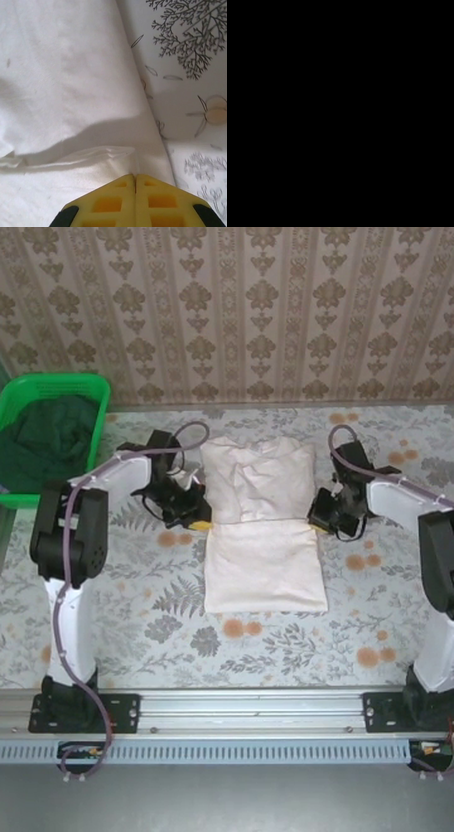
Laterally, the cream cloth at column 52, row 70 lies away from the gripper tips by 54 mm left.
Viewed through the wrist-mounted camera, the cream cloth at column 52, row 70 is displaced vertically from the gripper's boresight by 46 mm up.
